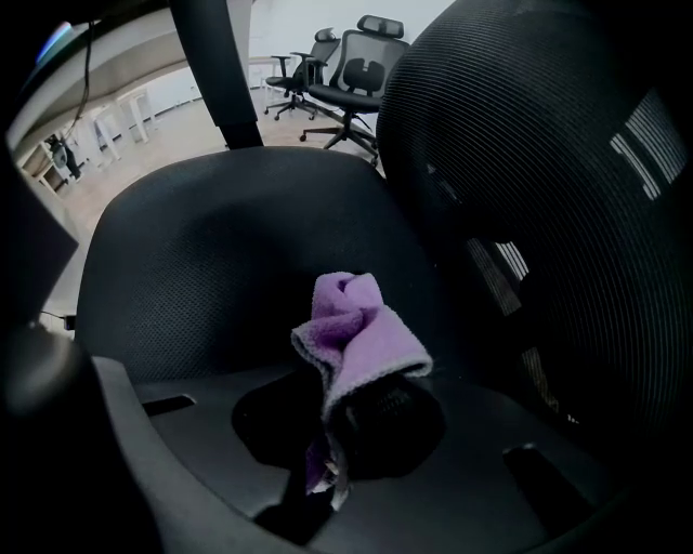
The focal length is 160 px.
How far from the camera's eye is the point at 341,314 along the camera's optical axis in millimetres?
105

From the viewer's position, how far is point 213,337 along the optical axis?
8.5 cm

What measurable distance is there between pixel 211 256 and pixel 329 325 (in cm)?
10.1

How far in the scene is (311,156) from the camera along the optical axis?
0.177 m

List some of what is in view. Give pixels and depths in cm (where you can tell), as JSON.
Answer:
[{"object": "cloth", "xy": [357, 330], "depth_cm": 9.8}, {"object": "seat", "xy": [217, 249], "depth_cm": 10.6}, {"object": "backrest", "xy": [541, 196]}]

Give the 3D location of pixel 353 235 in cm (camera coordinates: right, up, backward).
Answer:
(0.7, 3.6, -14.9)

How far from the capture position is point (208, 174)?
4.94 inches

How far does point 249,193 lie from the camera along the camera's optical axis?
0.431 feet

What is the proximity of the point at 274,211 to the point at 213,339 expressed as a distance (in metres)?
0.110

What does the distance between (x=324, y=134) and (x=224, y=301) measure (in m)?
1.750

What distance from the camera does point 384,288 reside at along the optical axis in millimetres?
138

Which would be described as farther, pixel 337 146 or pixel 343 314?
pixel 337 146

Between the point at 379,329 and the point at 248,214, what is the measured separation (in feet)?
0.447

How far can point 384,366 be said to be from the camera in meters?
0.071

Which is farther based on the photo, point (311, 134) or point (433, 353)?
point (311, 134)

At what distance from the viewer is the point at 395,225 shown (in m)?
0.177

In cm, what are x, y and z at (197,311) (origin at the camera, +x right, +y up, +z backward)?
(-10.0, -2.5, -8.7)

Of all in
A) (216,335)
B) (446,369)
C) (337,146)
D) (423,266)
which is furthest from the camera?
(337,146)
